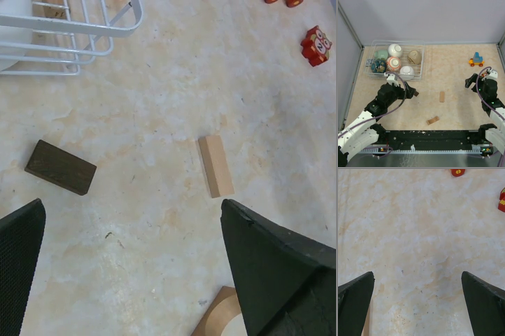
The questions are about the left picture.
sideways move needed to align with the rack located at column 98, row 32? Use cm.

Left: 2.6 centimeters.

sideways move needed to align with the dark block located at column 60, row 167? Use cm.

Left: 6.7 centimeters.

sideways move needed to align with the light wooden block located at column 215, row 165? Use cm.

Right: 10.0 centimeters.

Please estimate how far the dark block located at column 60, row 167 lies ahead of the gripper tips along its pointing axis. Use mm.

99 millimeters.

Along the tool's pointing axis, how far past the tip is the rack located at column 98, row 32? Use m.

0.140 meters.

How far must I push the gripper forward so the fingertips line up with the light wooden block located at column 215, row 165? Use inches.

6.2 inches.

